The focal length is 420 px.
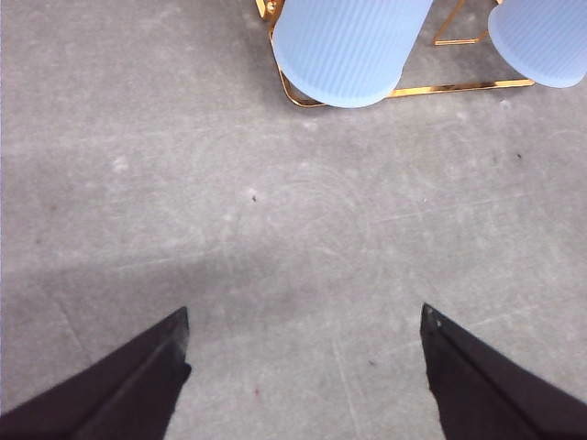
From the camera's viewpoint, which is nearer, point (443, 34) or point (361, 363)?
point (361, 363)

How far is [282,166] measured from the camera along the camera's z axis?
0.916 ft

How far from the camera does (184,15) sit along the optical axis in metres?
0.299

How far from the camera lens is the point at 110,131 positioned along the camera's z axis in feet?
0.840

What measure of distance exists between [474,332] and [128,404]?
239 mm

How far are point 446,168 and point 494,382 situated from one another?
248 mm

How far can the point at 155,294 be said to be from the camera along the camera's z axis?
231mm

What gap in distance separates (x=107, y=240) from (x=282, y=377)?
0.124m

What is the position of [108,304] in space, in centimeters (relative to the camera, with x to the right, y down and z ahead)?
(-10.5, 4.6, 22.3)

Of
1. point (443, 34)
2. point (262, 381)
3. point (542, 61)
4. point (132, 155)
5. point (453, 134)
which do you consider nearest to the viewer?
point (262, 381)

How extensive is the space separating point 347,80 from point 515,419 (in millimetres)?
201

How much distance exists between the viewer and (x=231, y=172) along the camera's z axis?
26.8cm

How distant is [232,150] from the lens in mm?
273

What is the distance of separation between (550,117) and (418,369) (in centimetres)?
25.1

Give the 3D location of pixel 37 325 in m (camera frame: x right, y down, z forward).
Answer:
(-0.136, 0.054, 0.212)

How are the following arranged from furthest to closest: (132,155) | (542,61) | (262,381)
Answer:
(542,61)
(132,155)
(262,381)

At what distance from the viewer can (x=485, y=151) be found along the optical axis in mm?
328

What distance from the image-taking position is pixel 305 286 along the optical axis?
0.255 meters

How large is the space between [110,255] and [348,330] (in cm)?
14.4

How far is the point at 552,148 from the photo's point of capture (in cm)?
34.8

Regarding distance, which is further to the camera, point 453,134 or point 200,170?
point 453,134

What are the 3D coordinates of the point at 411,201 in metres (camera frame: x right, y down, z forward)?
(0.075, -0.013, 0.295)

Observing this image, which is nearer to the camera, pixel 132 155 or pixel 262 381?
pixel 262 381
